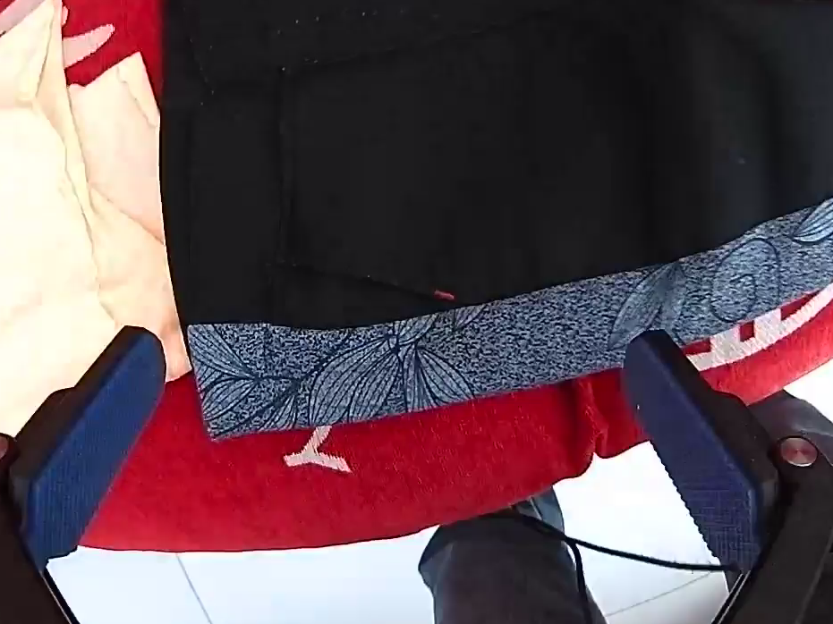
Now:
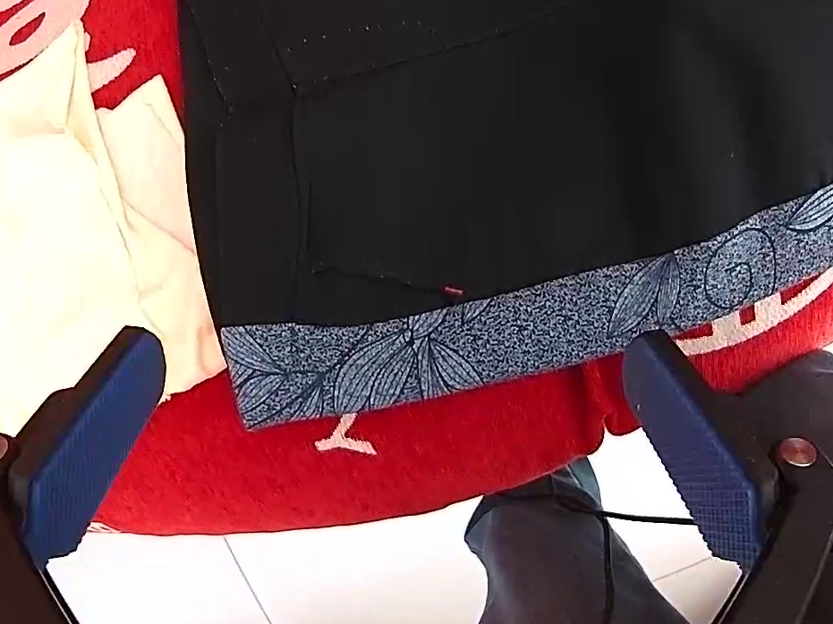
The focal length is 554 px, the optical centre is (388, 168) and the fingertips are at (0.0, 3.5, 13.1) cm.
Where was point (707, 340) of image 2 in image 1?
[705, 356]
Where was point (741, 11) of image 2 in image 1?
[754, 15]
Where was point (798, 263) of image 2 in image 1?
[801, 276]
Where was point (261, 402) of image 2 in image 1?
[229, 409]
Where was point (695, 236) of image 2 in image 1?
[703, 244]
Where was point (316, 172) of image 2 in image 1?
[301, 161]
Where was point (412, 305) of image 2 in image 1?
[399, 309]
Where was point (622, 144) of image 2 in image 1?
[629, 145]
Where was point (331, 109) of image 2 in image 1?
[320, 95]
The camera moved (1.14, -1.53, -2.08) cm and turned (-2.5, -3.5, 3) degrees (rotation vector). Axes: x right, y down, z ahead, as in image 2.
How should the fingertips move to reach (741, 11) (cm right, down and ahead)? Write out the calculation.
In image 1: (754, 15)
Lens distortion: too large to triangulate
Depth by eye ≈ 22.5 cm
Right of the camera ≈ 17.4 cm
Down from the camera ≈ -7.8 cm
Offset = (right, down, depth) - fingertips = (17.4, -7.8, 22.5) - (0.0, 3.5, 13.1) = (17.4, -11.3, 9.4) cm
Would closing now pinch that exact spot? no
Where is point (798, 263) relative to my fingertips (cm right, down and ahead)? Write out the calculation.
In image 1: (801, 276)
Lens distortion: too large to triangulate
Depth by eye ≈ 23.3 cm
Right of the camera ≈ 21.9 cm
Down from the camera ≈ 5.1 cm
Offset = (right, down, depth) - fingertips = (21.9, 5.1, 23.3) - (0.0, 3.5, 13.1) = (21.9, 1.6, 10.2) cm
Would closing now pinch that exact spot? no
